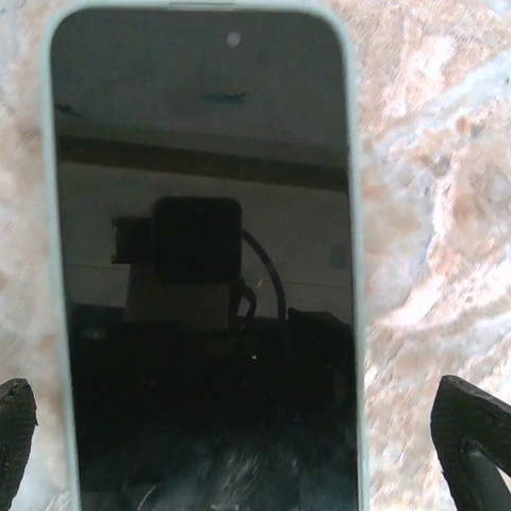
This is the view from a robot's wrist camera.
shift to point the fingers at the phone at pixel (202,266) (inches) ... 0 left; 1 up
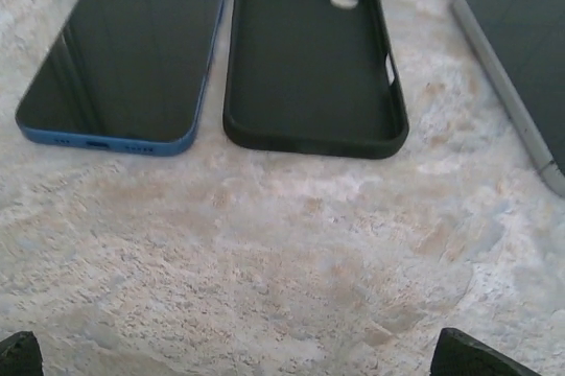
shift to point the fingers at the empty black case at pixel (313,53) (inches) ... 1 right; 2 up
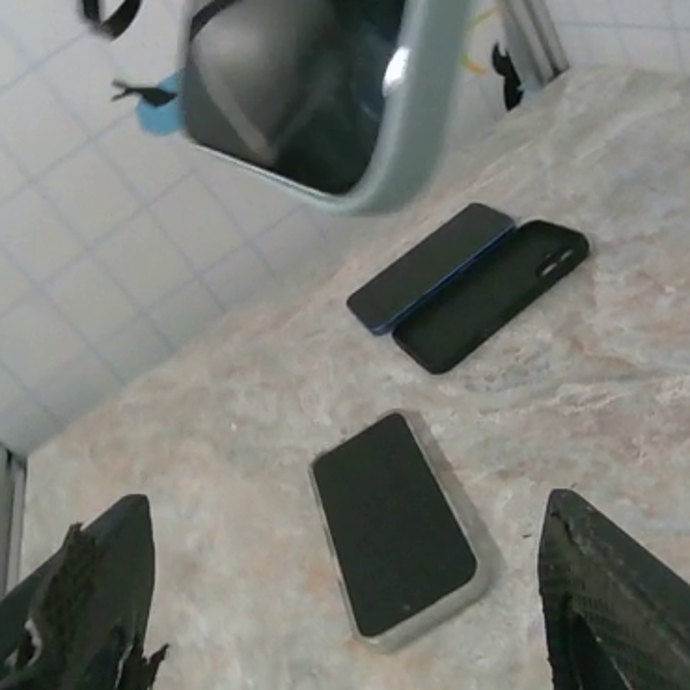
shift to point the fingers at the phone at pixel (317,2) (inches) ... 0 left; 2 up
